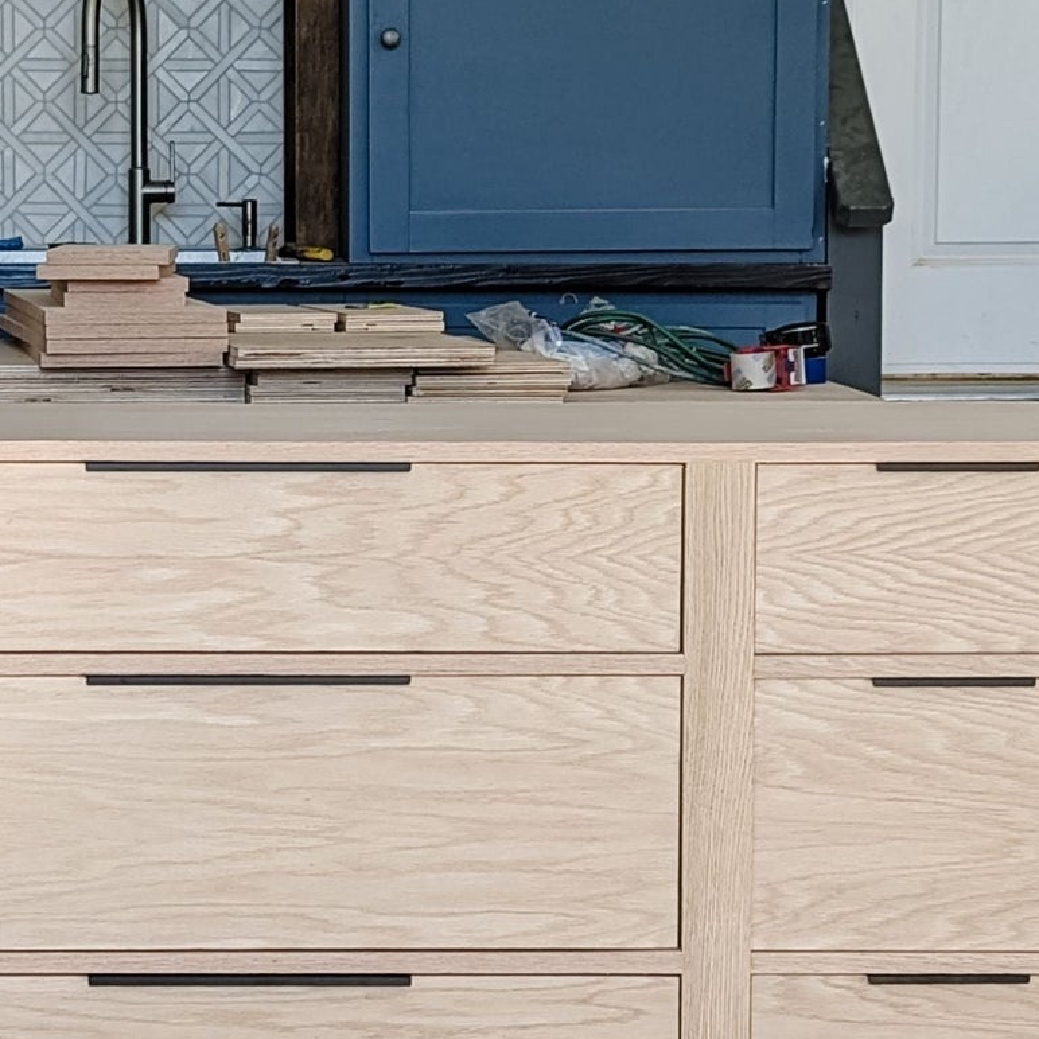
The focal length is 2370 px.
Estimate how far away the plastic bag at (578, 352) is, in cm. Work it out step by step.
Opposite edges: (469, 314), (656, 382)
True size ~ 24.7 cm
Apparent size = sqrt((656 - 469)**2 + (382 - 314)**2) = 199 px
Distance = focal length * true size / apparent size = 2370 * 24.7 / 199 = 294.2 cm
